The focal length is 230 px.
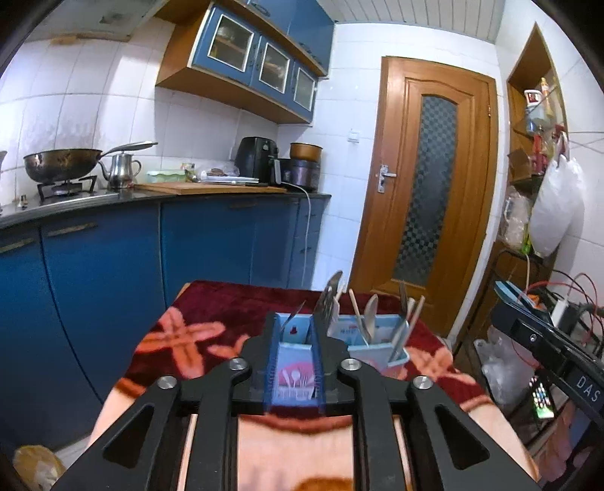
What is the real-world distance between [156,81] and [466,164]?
1819 mm

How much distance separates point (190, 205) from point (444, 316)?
5.406 feet

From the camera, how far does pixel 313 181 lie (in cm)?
149.7

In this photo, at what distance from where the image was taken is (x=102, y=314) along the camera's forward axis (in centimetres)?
48.3

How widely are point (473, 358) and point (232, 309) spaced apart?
631mm

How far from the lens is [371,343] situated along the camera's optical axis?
0.293m

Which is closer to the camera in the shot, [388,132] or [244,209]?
[244,209]

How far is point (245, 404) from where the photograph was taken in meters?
0.065

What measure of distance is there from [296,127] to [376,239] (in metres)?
1.051

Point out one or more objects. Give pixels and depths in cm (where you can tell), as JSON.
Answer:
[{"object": "light blue utensil box", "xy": [377, 340]}, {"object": "wooden door", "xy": [426, 196], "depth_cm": 127.0}, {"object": "spatula", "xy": [329, 298], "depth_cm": 27.1}, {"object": "red patterned cloth", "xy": [226, 313], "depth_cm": 43.3}, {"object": "wok", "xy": [60, 162]}]

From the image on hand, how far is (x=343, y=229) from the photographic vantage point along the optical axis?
1640mm

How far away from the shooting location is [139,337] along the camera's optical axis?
61.6 centimetres

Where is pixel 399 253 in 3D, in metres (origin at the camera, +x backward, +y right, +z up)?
(-1.431, 0.670, 0.030)

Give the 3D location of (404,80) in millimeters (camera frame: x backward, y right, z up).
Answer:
(-1083, 710, 1176)

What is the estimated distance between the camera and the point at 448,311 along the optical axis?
1351 millimetres

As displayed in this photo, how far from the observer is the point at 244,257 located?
40.45 inches

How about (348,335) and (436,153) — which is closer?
(348,335)

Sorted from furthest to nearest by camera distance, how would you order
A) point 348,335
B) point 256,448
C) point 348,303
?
point 348,303, point 348,335, point 256,448
